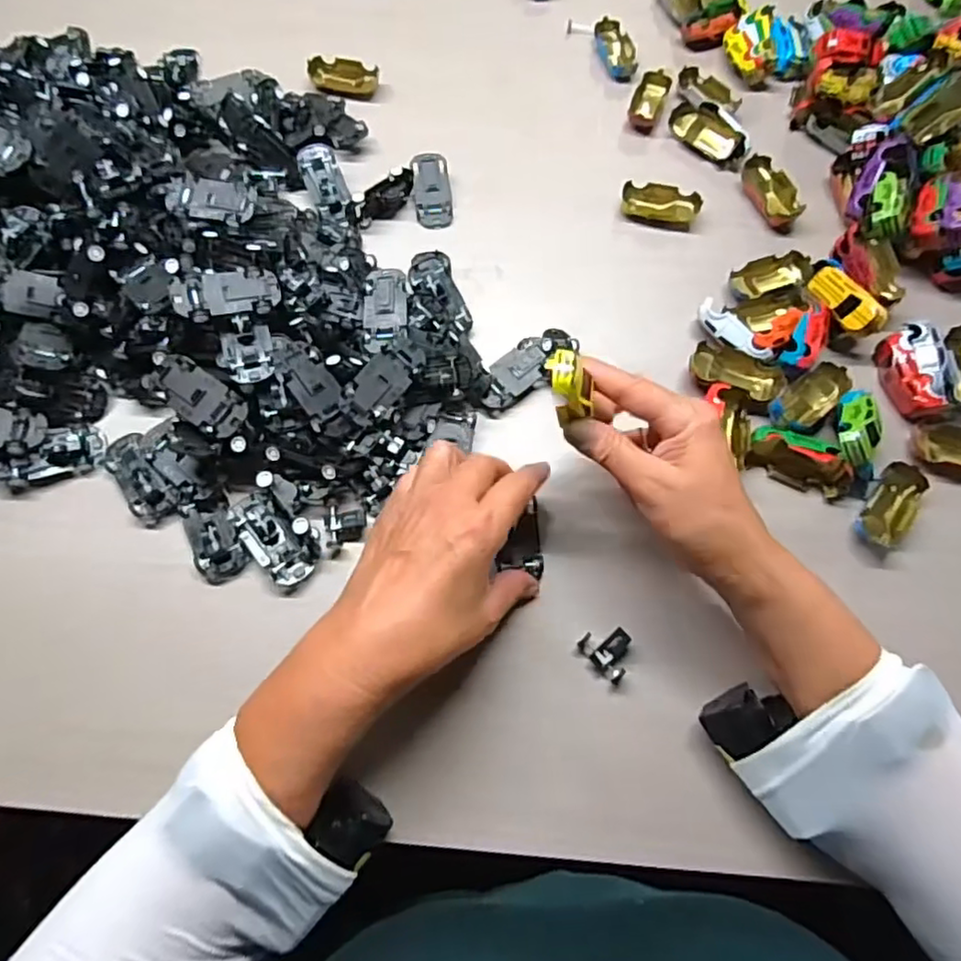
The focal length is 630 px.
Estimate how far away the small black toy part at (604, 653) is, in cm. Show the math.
Edge pixels: (617, 626), (617, 687)
Real size ≈ 3.6 cm
Size in the image = 687 − 626 = 61 px
Distance = focal length × real size / size in the image = 630 × 3.6 / 61 = 37.2 cm
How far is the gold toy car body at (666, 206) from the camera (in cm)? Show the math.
Edge pixels: (620, 199), (700, 212)
Real size ≈ 6.8 cm
Size in the image = √((700 − 620)² + (212 − 199)²) = 81 px
Distance = focal length × real size / size in the image = 630 × 6.8 / 81 = 52.9 cm
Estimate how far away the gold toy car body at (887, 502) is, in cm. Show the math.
Edge pixels: (913, 464), (870, 548)
Real size ≈ 6.3 cm
Size in the image = √((913 − 870)² + (548 − 464)²) = 94 px
Distance = focal length × real size / size in the image = 630 × 6.3 / 94 = 42.2 cm
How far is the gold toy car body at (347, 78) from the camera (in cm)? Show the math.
Edge pixels: (307, 73), (379, 83)
Real size ≈ 6.6 cm
Size in the image = √((379 − 307)² + (83 − 73)²) = 73 px
Distance = focal length × real size / size in the image = 630 × 6.6 / 73 = 57.0 cm
